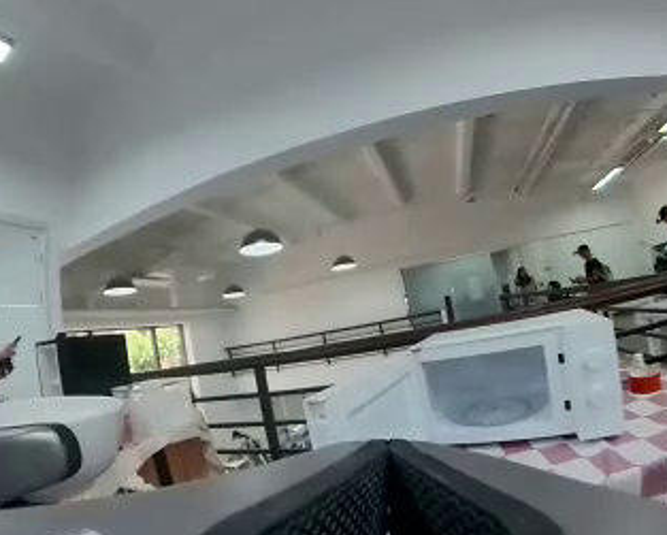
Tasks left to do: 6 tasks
I'd like to know which is nearer the camera: the microwave near column 495, row 378 or point column 565, row 137. the microwave near column 495, row 378
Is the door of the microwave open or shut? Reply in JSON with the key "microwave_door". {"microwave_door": "open"}
Please give distance of point column 365, row 429 from the microwave near column 495, row 378. Report lengths in meters. 0.46 m
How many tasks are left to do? There are 6 tasks left to do.
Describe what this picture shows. A white microwave sits on a checked tablecloth beside a dark railing in a bright room with hanging dome lamps, with a few people in the background.
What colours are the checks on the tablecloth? The tablecloth has pinkish-red and white checks.
